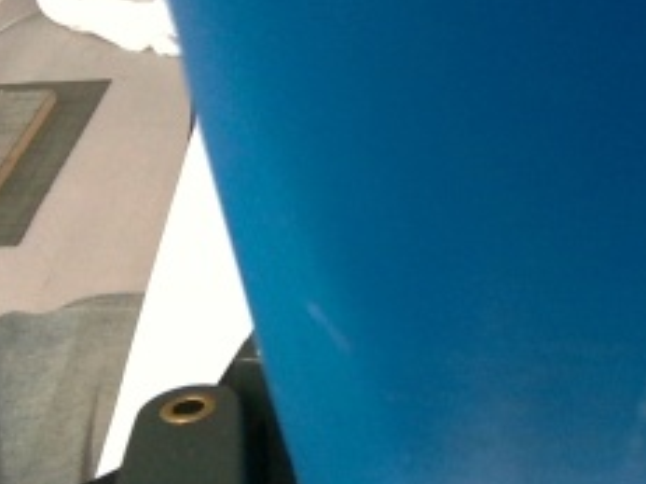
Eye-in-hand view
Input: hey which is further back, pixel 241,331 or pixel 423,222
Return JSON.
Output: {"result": "pixel 241,331"}
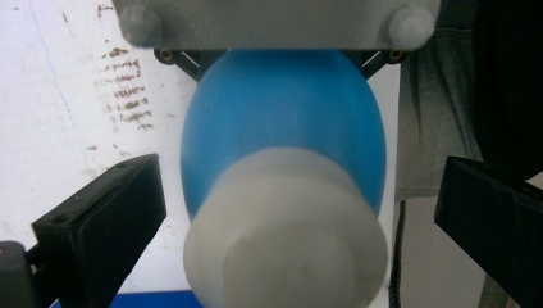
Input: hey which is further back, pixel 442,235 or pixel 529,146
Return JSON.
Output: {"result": "pixel 442,235"}
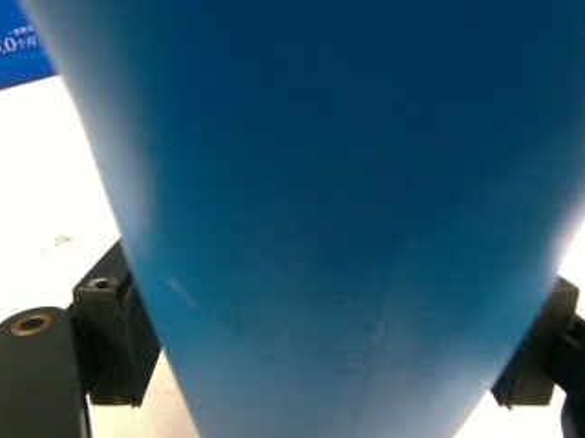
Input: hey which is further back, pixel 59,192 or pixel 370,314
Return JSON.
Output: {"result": "pixel 59,192"}
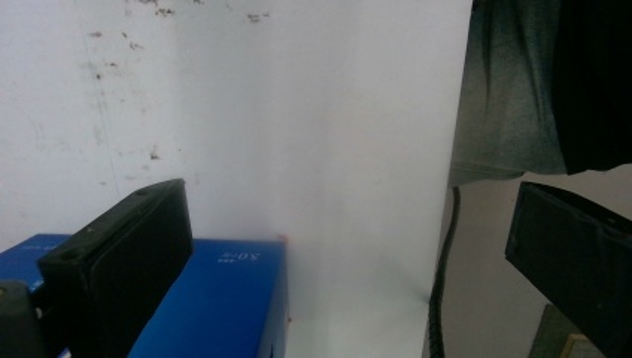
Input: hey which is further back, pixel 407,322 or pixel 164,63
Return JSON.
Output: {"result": "pixel 407,322"}
